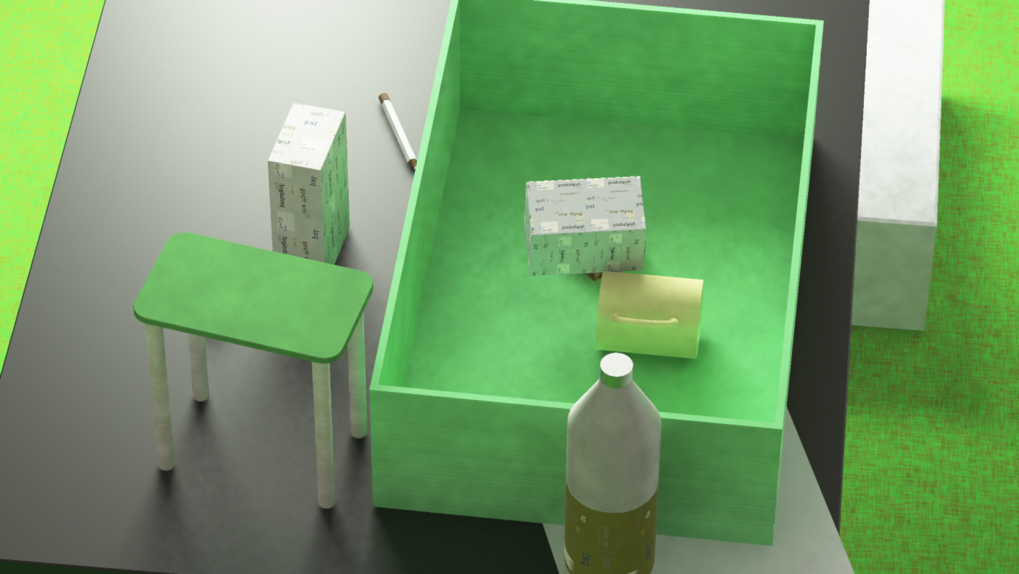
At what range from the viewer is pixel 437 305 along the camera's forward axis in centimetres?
391.5

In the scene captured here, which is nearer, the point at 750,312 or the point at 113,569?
the point at 113,569

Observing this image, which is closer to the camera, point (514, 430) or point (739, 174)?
point (514, 430)

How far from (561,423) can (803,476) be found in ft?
0.97

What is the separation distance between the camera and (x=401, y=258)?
372.6 cm

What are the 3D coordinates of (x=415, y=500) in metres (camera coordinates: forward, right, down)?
(3.704, -0.094, 0.212)

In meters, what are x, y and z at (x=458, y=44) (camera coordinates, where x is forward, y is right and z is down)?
(4.055, -0.055, -0.265)

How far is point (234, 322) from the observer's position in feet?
11.78

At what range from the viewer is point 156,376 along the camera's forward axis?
365.5 centimetres

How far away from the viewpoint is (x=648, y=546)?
3.57m

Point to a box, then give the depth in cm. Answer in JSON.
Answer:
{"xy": [584, 226], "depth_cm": 379.8}

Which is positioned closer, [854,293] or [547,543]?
[547,543]

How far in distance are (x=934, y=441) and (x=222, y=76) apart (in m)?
1.33

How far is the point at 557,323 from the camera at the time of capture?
12.787 feet

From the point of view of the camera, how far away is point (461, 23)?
13.266 ft

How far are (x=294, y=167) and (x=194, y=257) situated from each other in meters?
0.21

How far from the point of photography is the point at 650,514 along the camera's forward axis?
3539mm

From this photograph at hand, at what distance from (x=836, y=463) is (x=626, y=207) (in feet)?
1.11

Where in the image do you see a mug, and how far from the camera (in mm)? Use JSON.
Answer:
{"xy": [649, 315], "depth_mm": 3809}
